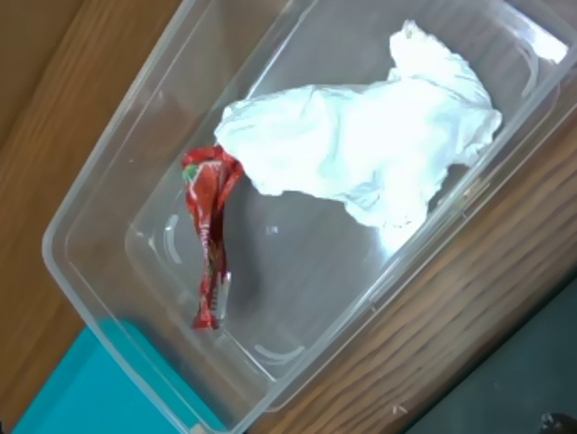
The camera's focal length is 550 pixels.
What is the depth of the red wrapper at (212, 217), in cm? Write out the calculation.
Actual size ≈ 13.2 cm
Edge pixels: (212, 147), (212, 328)
Size in the image = 328 - 147 = 181 px
Depth = focal length * actual size / size in the image = 550 * 13.2 / 181 = 40.1 cm
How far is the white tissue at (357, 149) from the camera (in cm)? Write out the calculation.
Actual size ≈ 15.7 cm
Edge pixels: (263, 194), (485, 90)
Size in the image = sqrt((485 - 263)^2 + (194 - 90)^2) = 245 px
Depth = focal length * actual size / size in the image = 550 * 15.7 / 245 = 35.2 cm
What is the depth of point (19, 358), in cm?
53.6
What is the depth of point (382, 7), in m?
0.363
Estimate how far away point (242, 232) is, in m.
0.416
